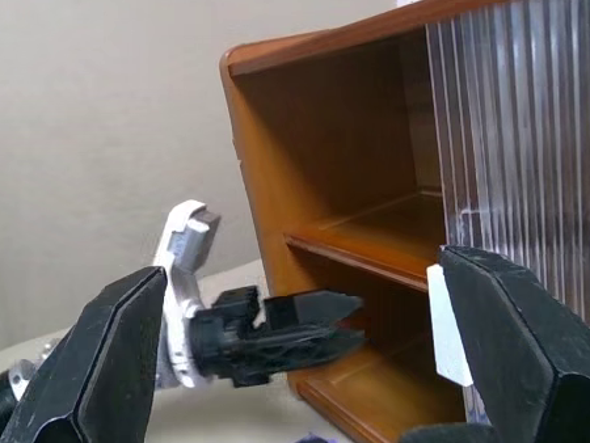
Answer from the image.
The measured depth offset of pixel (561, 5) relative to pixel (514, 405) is 12 centimeters.
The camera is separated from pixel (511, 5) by 22 centimeters.
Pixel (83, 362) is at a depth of 7 centimeters.
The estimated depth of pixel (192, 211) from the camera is 35 centimeters.
